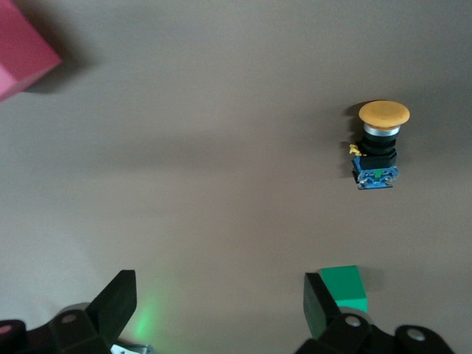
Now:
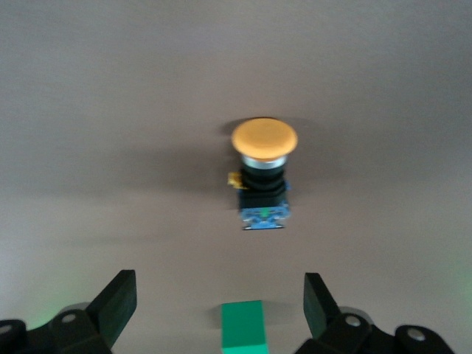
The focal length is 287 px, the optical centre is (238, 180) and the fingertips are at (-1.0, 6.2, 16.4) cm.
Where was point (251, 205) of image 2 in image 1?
[368, 167]
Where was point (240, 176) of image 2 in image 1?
[358, 147]
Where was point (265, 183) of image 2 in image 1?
[382, 148]
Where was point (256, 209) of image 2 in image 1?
[372, 171]
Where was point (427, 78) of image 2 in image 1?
out of view
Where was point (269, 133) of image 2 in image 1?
[388, 109]
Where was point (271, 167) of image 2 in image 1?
[389, 134]
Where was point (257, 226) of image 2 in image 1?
[371, 186]
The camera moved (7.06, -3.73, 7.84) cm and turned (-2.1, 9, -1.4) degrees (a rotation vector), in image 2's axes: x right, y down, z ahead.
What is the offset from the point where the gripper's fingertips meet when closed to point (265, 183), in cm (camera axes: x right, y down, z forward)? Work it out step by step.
Same point in image 1: (382, 148)
Lens distortion: small
With the camera's turn undone = (382, 148) rotated by (2.1, -9, 1.4) degrees = (331, 142)
Shift in x = 331 − 265 = 66 px
Pixels from centre = 331 − 238 = 93 px
Depth = (focal length × move right − pixels from centre × move ahead) / shift = (287 × 7.06 − 93 × 7.84) / 66 = (2026.22 − 729.12) / 66 = 1297.1 / 66 = 19.7 cm
Right of the camera = (x − centre x) × depth / focal length = (265 − 238) × 19.7 / 287 = 1.9 cm
Down from the camera = (y − centre y) × depth / focal length = (183 − 180) × 19.7 / 287 = 0.2 cm
Offset = (right, down, depth) − fingertips = (1.9, 0.2, 19.7) − (-1.0, 6.2, 16.4) = (2.9, -6.0, 3.3) cm
Would closing now pinch that exact spot? no
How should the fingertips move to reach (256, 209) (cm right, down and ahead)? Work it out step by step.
Same point in image 1: (372, 171)
Lens distortion: small
With the camera's turn undone = (372, 171) rotated by (2.1, -9, 1.4) degrees = (321, 164)
Shift in x = 321 − 256 = 65 px
Pixels from centre = 321 − 238 = 83 px
Depth = (focal length × move right − pixels from centre × move ahead) / shift = (287 × 7.06 − 83 × 7.84) / 65 = (2026.22 − 650.72) / 65 = 1375.5 / 65 = 21.2 cm
Right of the camera = (x − centre x) × depth / focal length = (256 − 238) × 21.2 / 287 = 1.3 cm
Down from the camera = (y − centre y) × depth / focal length = (209 − 180) × 21.2 / 287 = 2.1 cm
Offset = (right, down, depth) − fingertips = (1.3, 2.1, 21.2) − (-1.0, 6.2, 16.4) = (2.3, -4.1, 4.8) cm
Would closing now pinch that exact spot? no
